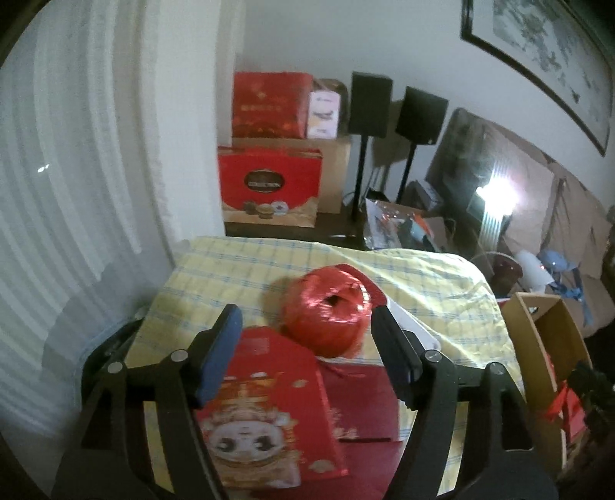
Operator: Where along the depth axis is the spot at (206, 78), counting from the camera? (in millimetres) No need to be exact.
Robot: Around 412 millimetres
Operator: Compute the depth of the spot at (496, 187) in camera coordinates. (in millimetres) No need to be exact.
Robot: Around 546 millimetres
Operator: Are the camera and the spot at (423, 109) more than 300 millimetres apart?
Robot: Yes
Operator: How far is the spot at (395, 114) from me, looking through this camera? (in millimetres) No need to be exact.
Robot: Around 936 millimetres
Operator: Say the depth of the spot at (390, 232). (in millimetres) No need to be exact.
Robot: Around 769 millimetres
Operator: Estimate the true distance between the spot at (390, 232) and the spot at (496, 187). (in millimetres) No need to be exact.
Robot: Around 405 millimetres
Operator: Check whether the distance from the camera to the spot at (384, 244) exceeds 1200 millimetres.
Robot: No
